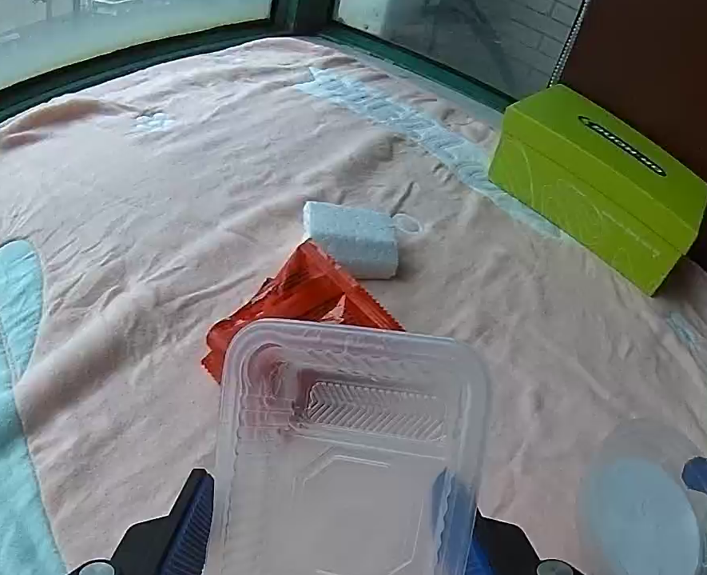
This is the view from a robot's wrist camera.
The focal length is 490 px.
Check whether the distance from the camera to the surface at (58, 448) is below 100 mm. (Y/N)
N
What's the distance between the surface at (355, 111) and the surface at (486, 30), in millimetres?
Just about 800 mm.
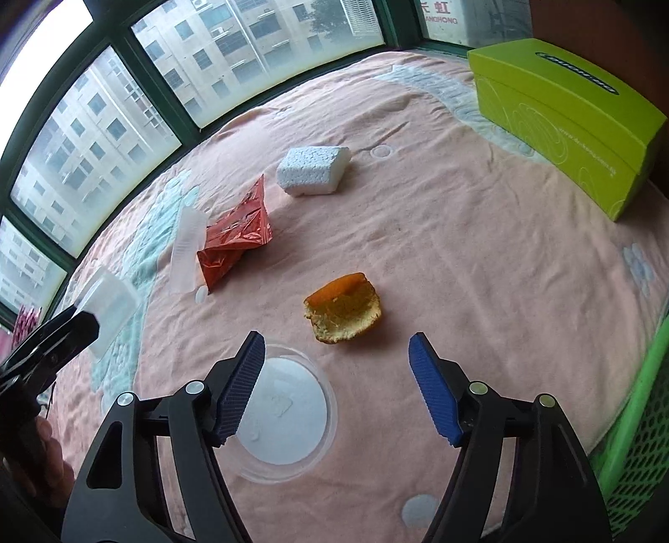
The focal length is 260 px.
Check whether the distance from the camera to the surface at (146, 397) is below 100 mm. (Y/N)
N
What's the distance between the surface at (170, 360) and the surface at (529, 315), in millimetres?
Just about 292 mm.
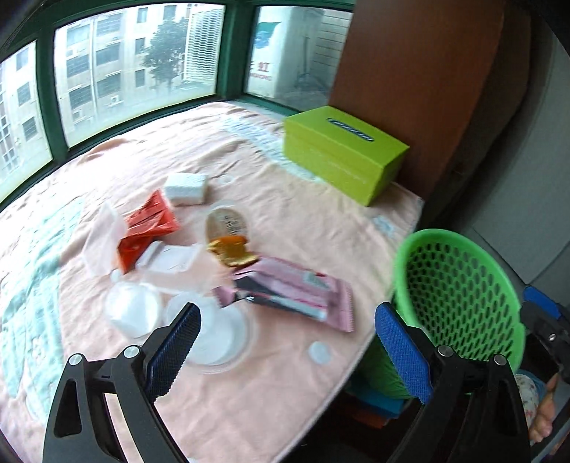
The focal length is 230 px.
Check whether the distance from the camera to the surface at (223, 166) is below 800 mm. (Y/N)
Y
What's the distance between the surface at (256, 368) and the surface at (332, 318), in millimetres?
Just about 88 mm.
